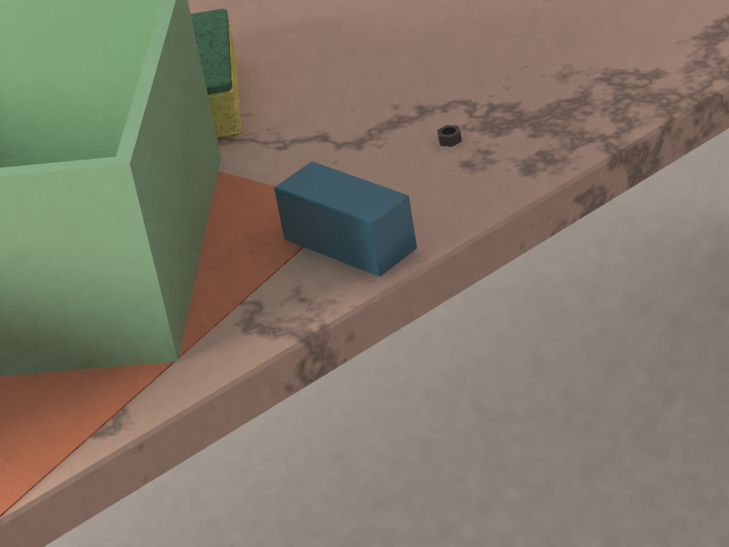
The nut @ 449,135 to the block @ 346,218, how far? ~13 cm
Range to point 227,542? ~196 cm
How far off is point 229,507 from whoever took this picture? ~200 cm
What is the direct line distance between point 348,424 and point 105,404? ~107 cm
Estimate the distance from the camera to the block @ 346,218. ~107 cm
whether the nut @ 449,135 is farther from the viewer than point 688,496 Nope
Distance, point 688,496 to point 227,542? ~45 cm
Ranking point 348,424 and point 63,344 by distance from the camera, which comes out farther? Point 348,424
